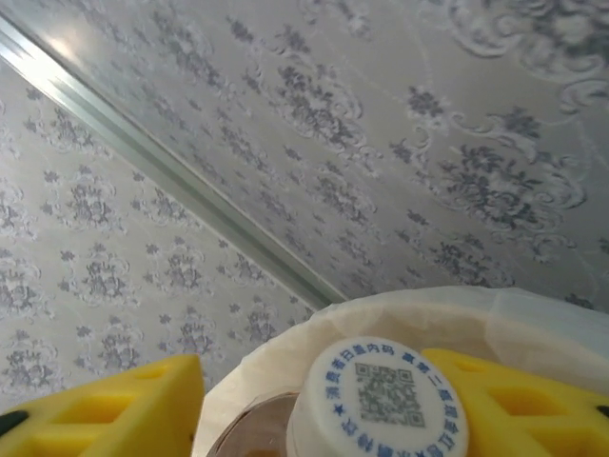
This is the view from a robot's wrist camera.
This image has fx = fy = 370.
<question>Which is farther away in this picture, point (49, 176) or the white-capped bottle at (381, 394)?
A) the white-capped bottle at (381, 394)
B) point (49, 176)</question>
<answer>B</answer>
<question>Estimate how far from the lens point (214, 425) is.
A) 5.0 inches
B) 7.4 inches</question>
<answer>B</answer>
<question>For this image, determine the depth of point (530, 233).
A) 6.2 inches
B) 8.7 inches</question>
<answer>A</answer>
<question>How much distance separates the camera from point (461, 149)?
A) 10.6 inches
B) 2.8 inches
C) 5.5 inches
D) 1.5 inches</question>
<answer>C</answer>
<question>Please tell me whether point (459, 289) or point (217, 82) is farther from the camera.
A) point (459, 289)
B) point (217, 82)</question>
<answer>B</answer>
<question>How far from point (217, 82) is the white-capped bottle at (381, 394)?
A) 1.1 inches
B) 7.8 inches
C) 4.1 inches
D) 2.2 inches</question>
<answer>B</answer>
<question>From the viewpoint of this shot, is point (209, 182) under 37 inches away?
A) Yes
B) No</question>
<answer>A</answer>
